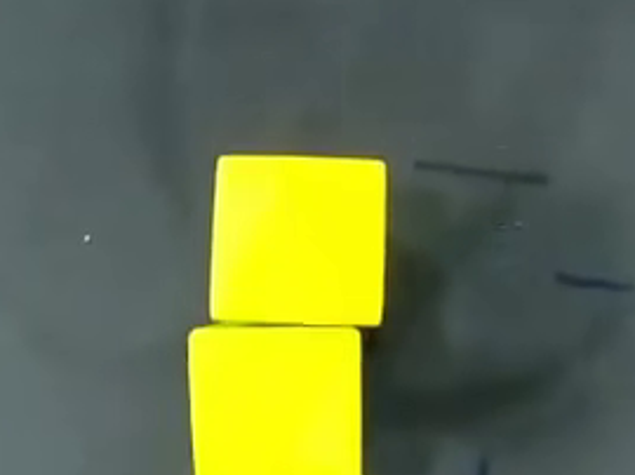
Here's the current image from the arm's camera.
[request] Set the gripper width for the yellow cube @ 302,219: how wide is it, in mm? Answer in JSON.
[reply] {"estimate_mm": 31}
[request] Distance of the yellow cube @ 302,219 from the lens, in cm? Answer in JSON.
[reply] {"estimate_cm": 8.7}
